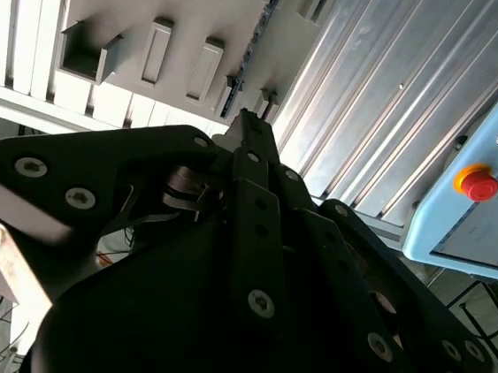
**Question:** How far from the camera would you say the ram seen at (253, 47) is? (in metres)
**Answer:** 0.305 metres

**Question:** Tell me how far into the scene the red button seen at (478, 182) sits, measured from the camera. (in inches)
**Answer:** 12.9 inches

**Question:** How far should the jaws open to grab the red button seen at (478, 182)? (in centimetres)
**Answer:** 2.9 centimetres

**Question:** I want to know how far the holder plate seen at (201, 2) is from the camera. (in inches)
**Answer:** 11.6 inches

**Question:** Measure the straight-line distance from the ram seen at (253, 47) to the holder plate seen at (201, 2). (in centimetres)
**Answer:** 5.8 centimetres

